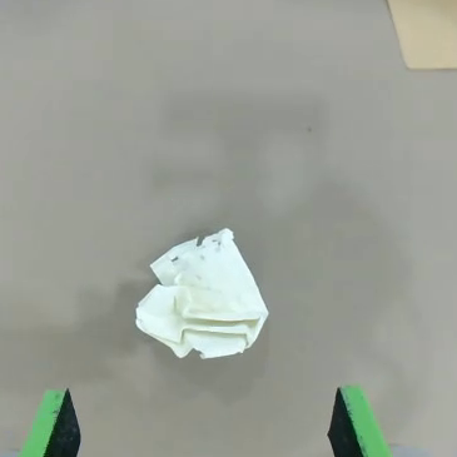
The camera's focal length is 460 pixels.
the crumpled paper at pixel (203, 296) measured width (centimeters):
6.0
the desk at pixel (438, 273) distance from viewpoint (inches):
9.0
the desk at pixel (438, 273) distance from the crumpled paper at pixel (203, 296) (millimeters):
129
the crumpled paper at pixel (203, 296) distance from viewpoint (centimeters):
21.9
